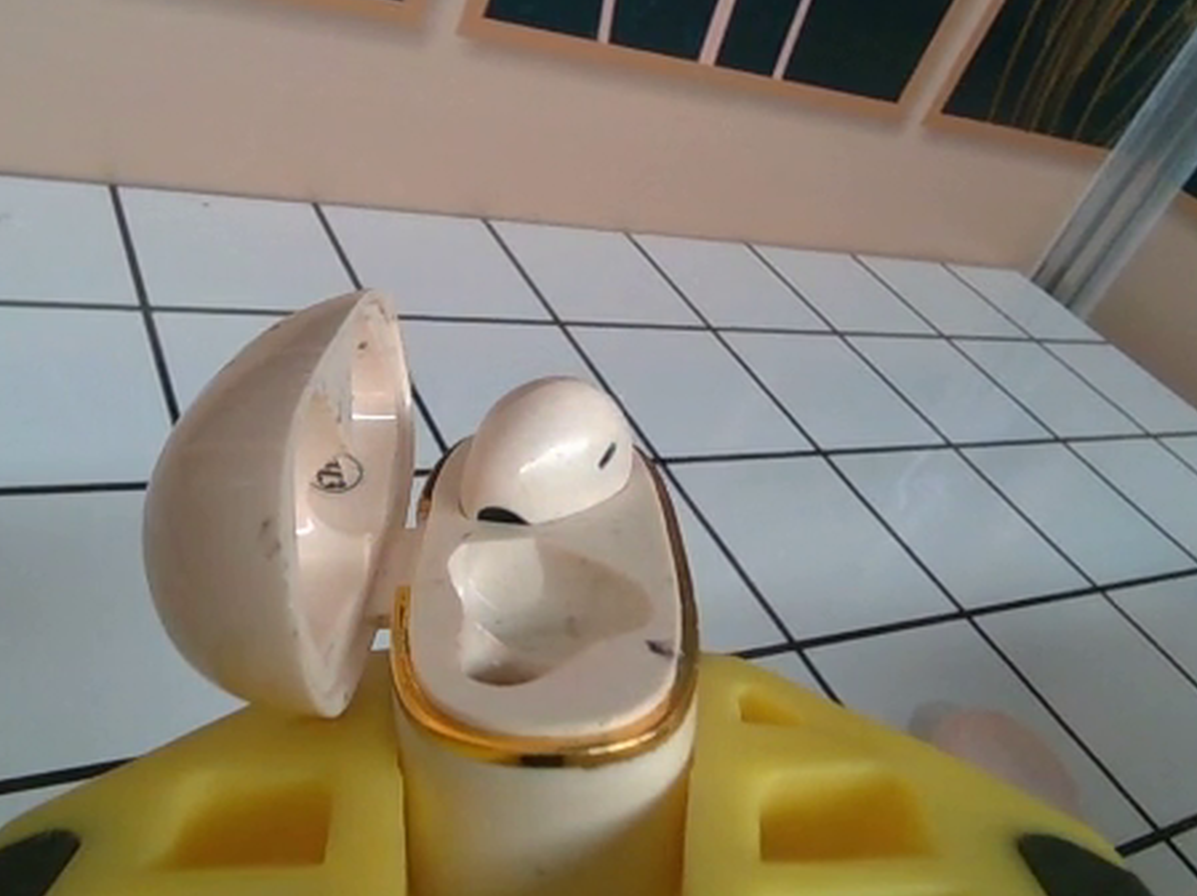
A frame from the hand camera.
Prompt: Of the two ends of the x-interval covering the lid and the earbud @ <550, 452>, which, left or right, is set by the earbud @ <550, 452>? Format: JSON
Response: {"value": "right"}

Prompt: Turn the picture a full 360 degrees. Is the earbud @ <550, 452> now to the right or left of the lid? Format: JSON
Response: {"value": "right"}

